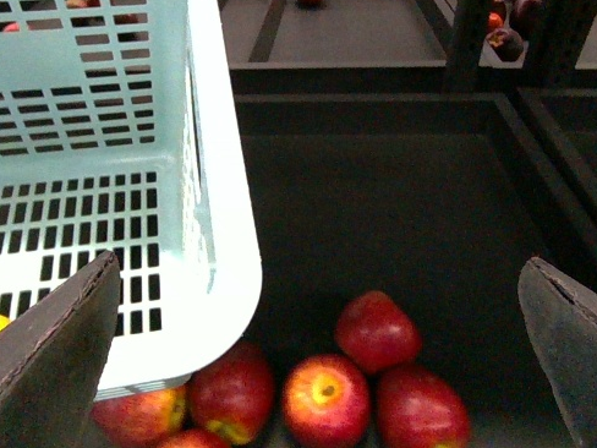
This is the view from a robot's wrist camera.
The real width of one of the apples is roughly 6.9 cm.
